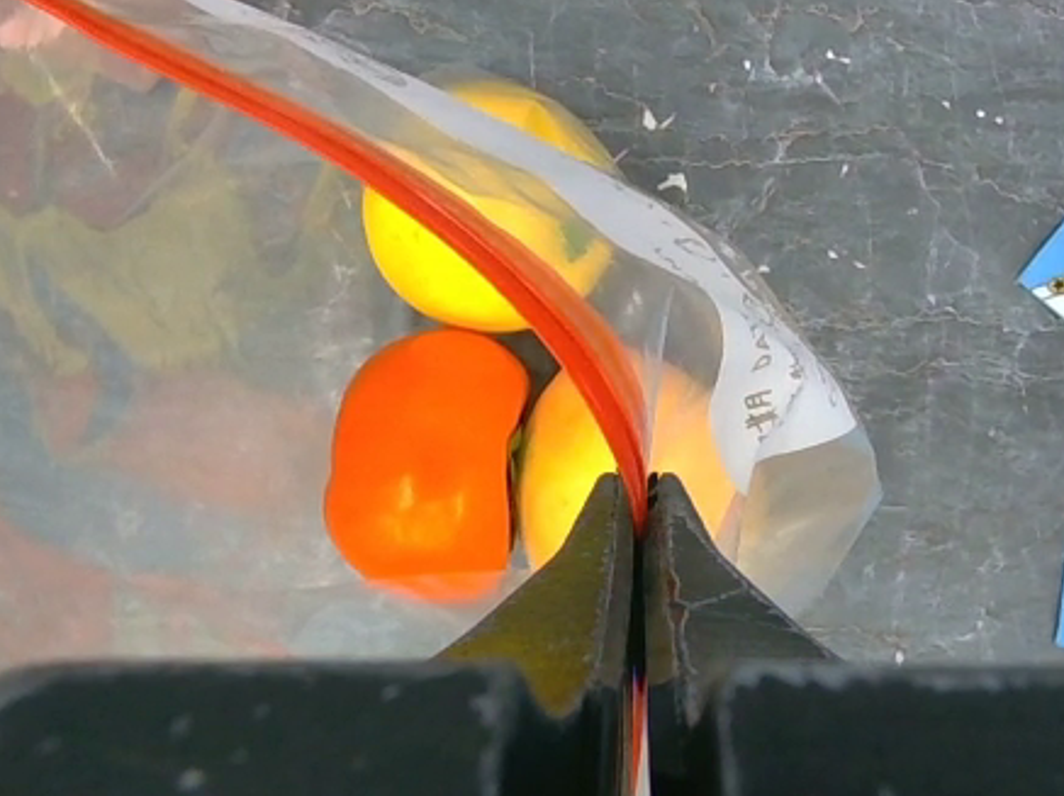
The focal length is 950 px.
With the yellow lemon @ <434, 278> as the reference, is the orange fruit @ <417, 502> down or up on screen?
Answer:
down
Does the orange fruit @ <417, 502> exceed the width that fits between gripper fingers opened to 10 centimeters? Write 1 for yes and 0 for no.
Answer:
0
